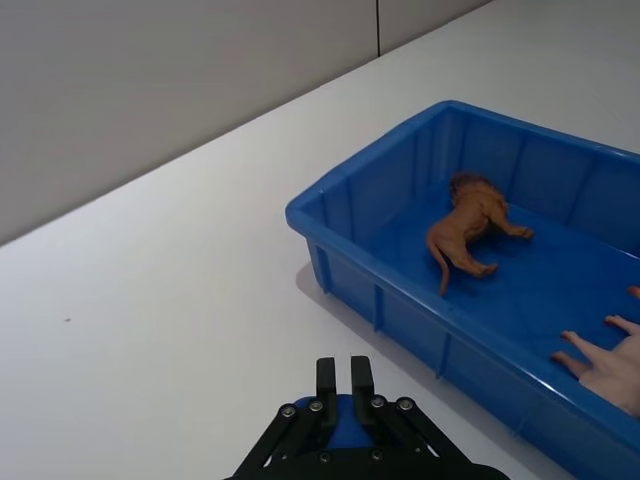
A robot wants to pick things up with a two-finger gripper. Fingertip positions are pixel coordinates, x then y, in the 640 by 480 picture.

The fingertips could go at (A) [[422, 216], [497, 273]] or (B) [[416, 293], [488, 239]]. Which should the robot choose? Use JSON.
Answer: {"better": "A", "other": "finger_hits_object"}

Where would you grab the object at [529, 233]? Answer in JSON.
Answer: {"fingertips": [[415, 232], [547, 253]]}

